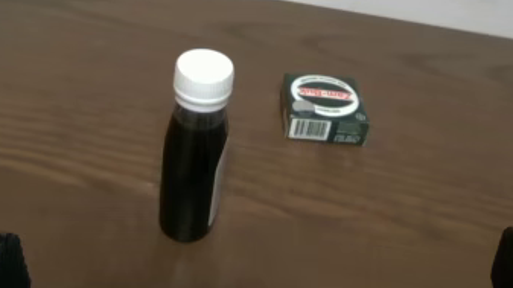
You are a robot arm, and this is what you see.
Keeping the small dark green box located at (325, 113) where it is, which way must the small black bottle be moved to reach it, right or left? -> right
camera-relative depth of the small dark green box located at (325, 113) versus the small black bottle: closer or farther? -> farther
